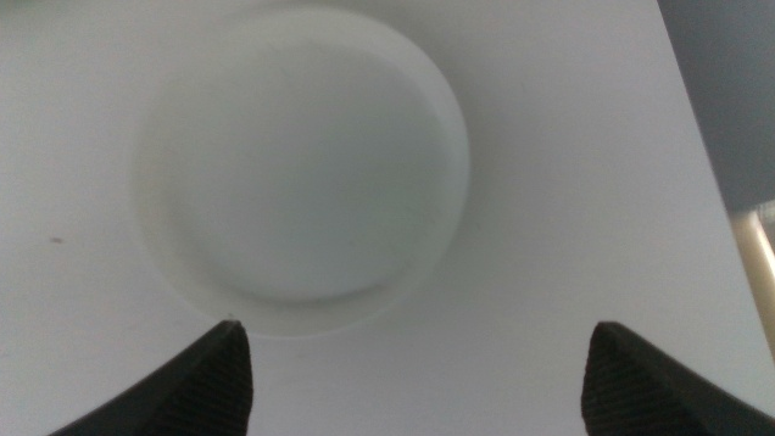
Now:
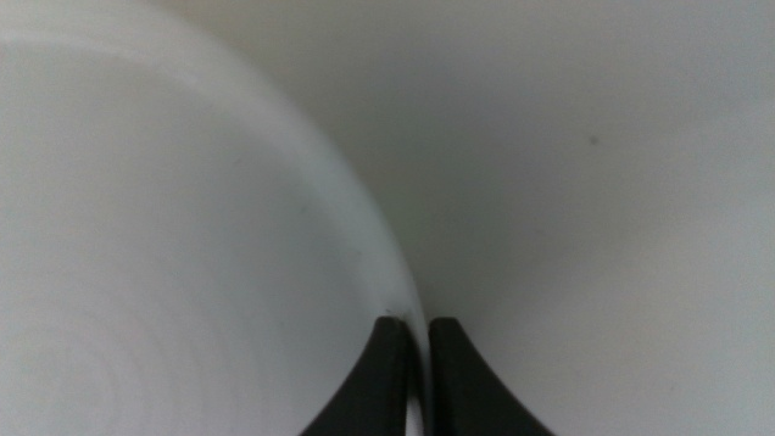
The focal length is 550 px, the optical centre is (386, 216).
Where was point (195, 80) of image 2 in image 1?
[374, 49]
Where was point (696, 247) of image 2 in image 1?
[566, 135]
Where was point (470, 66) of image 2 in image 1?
[480, 57]
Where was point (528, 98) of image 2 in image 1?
[501, 71]
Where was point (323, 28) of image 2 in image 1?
[424, 38]
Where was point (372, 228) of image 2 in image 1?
[435, 114]
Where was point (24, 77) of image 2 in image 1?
[308, 40]
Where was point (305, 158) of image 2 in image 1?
[412, 82]
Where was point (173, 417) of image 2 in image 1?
[342, 182]
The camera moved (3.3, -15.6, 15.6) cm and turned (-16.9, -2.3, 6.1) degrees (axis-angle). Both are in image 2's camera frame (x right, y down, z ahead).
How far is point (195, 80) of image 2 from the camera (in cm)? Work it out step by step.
In image 1: (374, 49)
Lens distortion: small
Corrected for the turn = (374, 49) rotated by (16.9, 2.3, -6.1) degrees = (366, -150)
Parallax in y = -150 - 80 = -230 px
Pixels from centre = -150 - 216 = -366 px
Depth = (focal length · move down - pixels from centre · move ahead) / parallax = (550 · (-15.6) - (-366) · 15.6) / (-230) = (-8580 - (-5709.6)) / (-230) = -2870.4 / (-230) = 12.5 cm
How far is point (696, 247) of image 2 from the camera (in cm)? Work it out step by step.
In image 1: (566, 135)
Lens distortion: small
Corrected for the turn = (566, 135) rotated by (16.9, 2.3, -6.1) degrees = (590, -69)
Parallax in y = -69 - 247 = -316 px
Pixels from centre = -69 - 216 = -285 px
Depth = (focal length · move down - pixels from centre · move ahead) / parallax = (550 · (-15.6) - (-285) · 15.6) / (-316) = (-8580 - (-4446)) / (-316) = -4134 / (-316) = 13.1 cm
